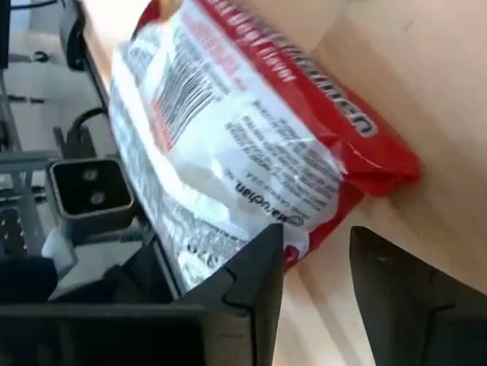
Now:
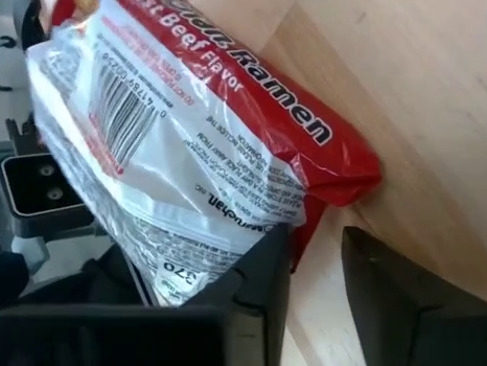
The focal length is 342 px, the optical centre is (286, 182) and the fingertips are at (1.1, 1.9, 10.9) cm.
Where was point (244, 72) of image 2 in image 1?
[296, 67]
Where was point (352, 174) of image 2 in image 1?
[392, 168]
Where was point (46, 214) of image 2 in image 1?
[89, 217]
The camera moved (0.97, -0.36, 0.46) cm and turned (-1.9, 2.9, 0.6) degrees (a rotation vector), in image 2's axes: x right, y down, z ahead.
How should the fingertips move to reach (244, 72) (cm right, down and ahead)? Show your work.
Same point in image 1: (296, 67)
Lens distortion: small
Corrected for the turn = (296, 67) rotated by (1.9, -2.9, -0.6) degrees = (277, 54)
Shift in x = 277 - 244 = 33 px
Pixels from centre = 277 - 286 = -9 px
Depth = (focal length * move right - pixels from centre * move ahead) / shift = (342 * 0.97 - (-9) * 0.46) / 33 = (331.74 - (-4.14)) / 33 = 335.88 / 33 = 10.2 cm
Right of the camera = (x - centre x) * depth / focal length = (244 - 286) * 10.2 / 342 = -1.3 cm
Down from the camera = (y - centre y) * depth / focal length = (72 - 182) * 10.2 / 342 = -3.3 cm
From the fingertips = (right, down, depth) - fingertips = (-1.3, -3.3, 10.2) - (1.1, 1.9, 10.9) = (-2.4, -5.2, -0.7) cm
Would closing now pinch that exact spot? no
